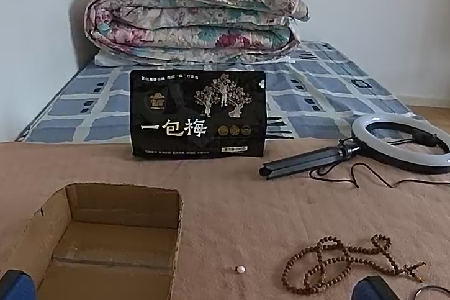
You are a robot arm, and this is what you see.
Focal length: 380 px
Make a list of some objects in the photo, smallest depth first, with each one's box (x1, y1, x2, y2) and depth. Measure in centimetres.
brown bead necklace: [281, 234, 426, 295], 46.5 cm
black snack bag: [130, 69, 267, 158], 64.6 cm

